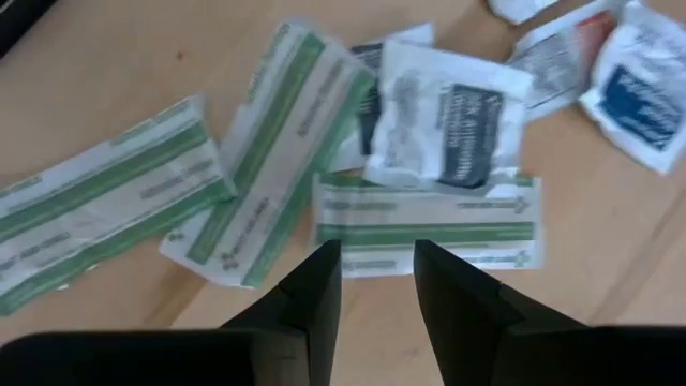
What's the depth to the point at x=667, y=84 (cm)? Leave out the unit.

13.5

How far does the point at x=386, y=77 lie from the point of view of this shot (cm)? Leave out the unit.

11.7

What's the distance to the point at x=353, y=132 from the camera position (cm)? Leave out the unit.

11.8

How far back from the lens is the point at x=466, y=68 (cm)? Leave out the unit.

12.2

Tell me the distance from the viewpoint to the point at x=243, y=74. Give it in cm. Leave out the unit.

11.5

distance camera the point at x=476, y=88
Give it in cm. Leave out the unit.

12.3

